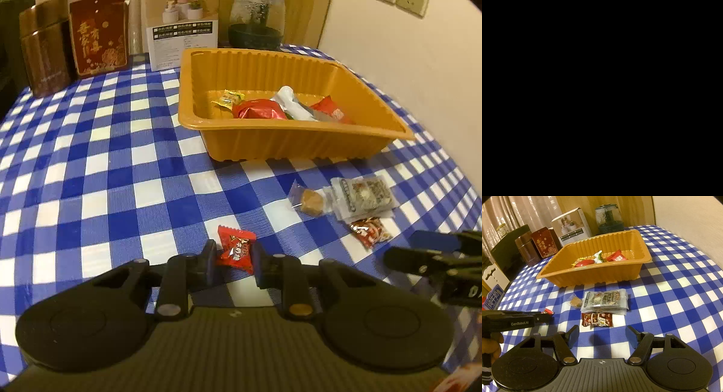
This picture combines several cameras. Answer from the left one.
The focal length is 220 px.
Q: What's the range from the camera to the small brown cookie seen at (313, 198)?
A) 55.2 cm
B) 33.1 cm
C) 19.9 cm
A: C
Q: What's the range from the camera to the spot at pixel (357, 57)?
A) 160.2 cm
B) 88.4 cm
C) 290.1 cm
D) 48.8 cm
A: D
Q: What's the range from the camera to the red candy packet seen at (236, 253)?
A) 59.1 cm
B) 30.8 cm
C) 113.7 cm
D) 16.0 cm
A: D
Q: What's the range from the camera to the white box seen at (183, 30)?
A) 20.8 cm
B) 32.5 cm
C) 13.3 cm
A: B
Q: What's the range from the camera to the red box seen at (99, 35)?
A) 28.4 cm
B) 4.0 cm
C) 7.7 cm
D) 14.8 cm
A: A
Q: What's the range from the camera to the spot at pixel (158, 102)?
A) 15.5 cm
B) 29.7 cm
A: B
